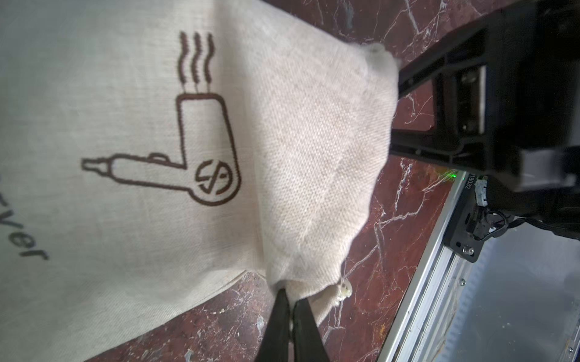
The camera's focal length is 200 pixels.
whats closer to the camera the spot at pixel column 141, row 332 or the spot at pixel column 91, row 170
the spot at pixel column 91, row 170
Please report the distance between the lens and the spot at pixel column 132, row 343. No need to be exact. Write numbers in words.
sixteen centimetres
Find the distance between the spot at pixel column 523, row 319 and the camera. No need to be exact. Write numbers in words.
thirty-seven centimetres
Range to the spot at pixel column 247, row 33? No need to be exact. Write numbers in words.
eight centimetres
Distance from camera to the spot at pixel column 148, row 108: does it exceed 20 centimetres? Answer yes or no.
no
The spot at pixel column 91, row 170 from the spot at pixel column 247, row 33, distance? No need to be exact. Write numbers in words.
nine centimetres
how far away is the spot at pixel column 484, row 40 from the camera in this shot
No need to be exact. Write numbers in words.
eight centimetres
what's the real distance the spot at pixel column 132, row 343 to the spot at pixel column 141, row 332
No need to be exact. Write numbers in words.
five centimetres
